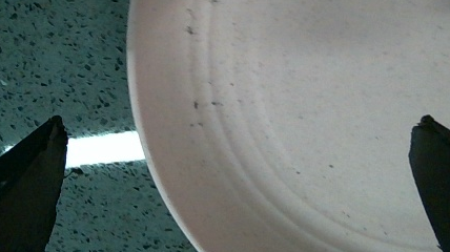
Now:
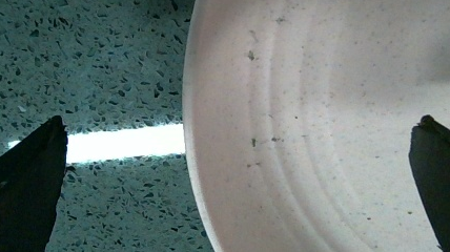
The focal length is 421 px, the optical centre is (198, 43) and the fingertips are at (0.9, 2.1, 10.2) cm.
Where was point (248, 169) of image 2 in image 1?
[191, 128]
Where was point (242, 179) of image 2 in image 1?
[186, 135]
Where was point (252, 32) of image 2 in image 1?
[190, 10]
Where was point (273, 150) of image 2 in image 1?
[214, 113]
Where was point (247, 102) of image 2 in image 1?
[188, 70]
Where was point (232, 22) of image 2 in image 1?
[171, 1]
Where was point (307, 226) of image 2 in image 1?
[246, 179]
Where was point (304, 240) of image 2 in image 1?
[243, 192]
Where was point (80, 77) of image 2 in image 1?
[52, 53]
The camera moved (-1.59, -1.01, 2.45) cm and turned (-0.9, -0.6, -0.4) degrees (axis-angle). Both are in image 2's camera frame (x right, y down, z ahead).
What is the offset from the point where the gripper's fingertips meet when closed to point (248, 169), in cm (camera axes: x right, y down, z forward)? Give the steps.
In image 1: (191, 128)
Lens distortion: small
Corrected for the turn = (191, 128) rotated by (0.9, 0.6, 0.4) degrees = (195, 121)
Disparity in x = 195 - 248 = -53 px
Pixels from centre = 195 - 198 = -3 px
Depth = (focal length * move right - pixels from centre * move ahead) / disparity = (421 * (-1.59) - (-3) * 2.45) / (-53) = (-669.39 - (-7.35)) / (-53) = -662.04 / (-53) = 12.5 cm
Right of the camera = (x - centre x) * depth / focal length = (248 - 198) * 12.5 / 421 = 1.5 cm
Down from the camera = (y - centre y) * depth / focal length = (169 - 43) * 12.5 / 421 = 3.7 cm
Offset = (right, down, depth) - fingertips = (1.5, 3.7, 12.5) - (0.9, 2.1, 10.2) = (0.6, 1.6, 2.3) cm
Between the fingers? no
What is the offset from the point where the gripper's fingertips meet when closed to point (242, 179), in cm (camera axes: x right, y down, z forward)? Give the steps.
In image 1: (186, 135)
Lens distortion: small
Corrected for the turn = (186, 135) rotated by (0.9, 0.6, 0.4) degrees = (190, 128)
Disparity in x = 190 - 242 = -52 px
Pixels from centre = 190 - 198 = -8 px
Depth = (focal length * move right - pixels from centre * move ahead) / disparity = (421 * (-1.59) - (-8) * 2.45) / (-52) = (-669.39 - (-19.6)) / (-52) = -649.79 / (-52) = 12.5 cm
Right of the camera = (x - centre x) * depth / focal length = (242 - 198) * 12.5 / 421 = 1.3 cm
Down from the camera = (y - centre y) * depth / focal length = (179 - 43) * 12.5 / 421 = 4.0 cm
Offset = (right, down, depth) - fingertips = (1.3, 4.0, 12.5) - (0.9, 2.1, 10.2) = (0.4, 1.9, 2.3) cm
Between the fingers? no
